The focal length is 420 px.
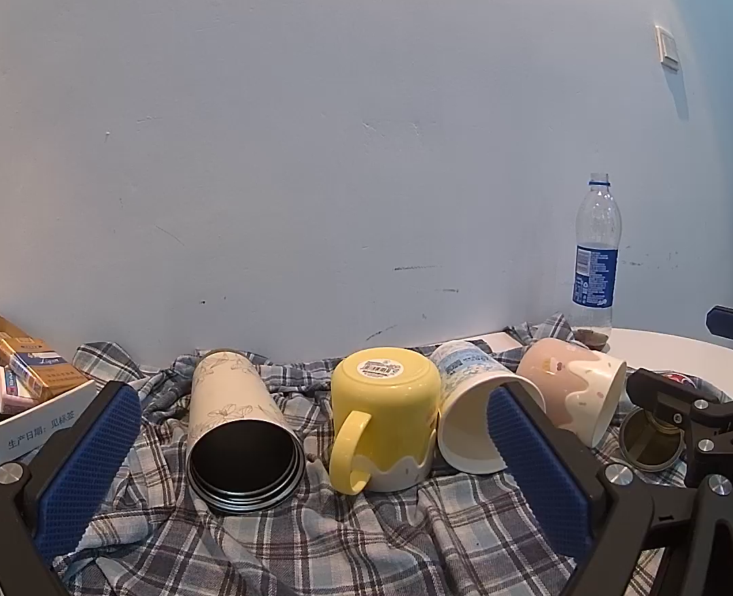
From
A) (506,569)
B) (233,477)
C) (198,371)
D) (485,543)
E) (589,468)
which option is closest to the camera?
(589,468)

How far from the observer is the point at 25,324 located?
15.16 inches

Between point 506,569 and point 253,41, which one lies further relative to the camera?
point 253,41

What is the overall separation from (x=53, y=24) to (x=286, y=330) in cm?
48.6

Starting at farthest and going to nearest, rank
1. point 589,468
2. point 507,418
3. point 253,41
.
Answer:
point 253,41 > point 507,418 > point 589,468

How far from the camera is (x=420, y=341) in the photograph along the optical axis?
575mm

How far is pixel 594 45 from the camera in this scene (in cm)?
56.3

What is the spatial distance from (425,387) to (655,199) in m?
0.747

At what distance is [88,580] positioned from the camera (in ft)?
0.541

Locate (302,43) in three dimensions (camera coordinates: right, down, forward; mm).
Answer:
(-68, -296, 418)

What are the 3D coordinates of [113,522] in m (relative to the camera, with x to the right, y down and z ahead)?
(-0.158, 0.152, 0.208)

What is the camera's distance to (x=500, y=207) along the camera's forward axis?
566 millimetres

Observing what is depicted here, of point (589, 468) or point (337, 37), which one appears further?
point (337, 37)

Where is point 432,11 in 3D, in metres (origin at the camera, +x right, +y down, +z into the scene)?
(0.101, -0.374, 0.457)

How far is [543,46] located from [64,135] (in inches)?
26.84

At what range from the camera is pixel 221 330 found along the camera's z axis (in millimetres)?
478

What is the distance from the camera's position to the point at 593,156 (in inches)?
24.06

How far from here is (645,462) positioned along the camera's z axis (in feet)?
0.932

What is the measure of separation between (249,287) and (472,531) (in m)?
0.356

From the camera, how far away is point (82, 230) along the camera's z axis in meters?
0.389

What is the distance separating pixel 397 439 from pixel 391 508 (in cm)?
5.2

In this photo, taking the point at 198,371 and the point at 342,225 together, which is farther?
the point at 342,225

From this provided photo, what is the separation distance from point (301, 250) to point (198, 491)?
1.001 ft
